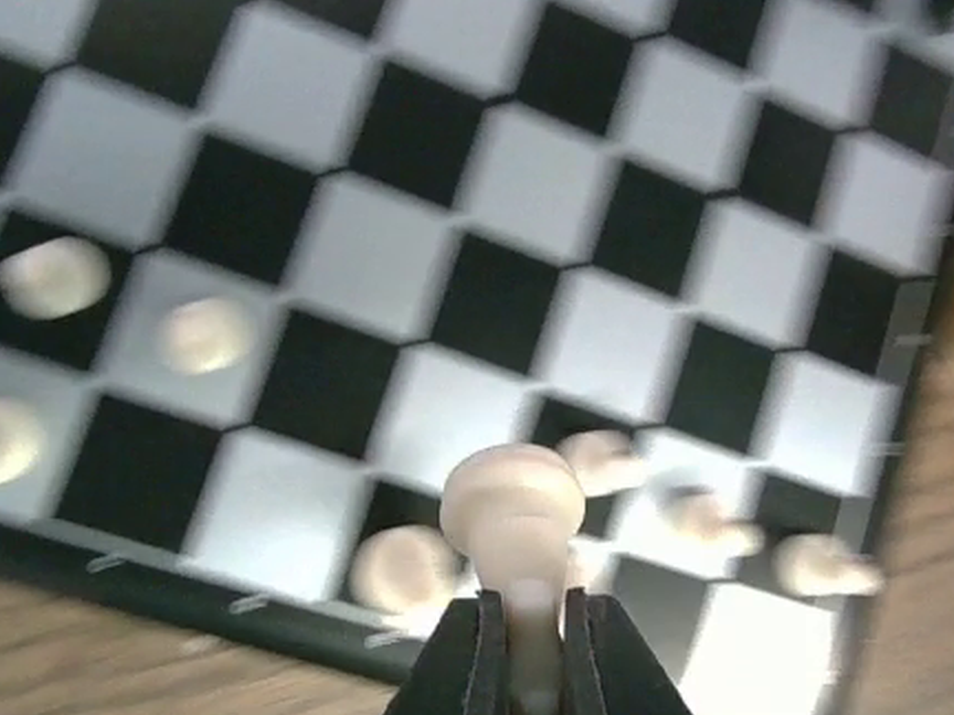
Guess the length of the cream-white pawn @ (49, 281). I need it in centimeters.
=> 2 centimeters.
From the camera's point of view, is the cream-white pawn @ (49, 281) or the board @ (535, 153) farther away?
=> The board.
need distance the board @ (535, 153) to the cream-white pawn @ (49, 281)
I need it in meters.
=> 0.11 meters.
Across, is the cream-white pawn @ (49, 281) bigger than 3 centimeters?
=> No.
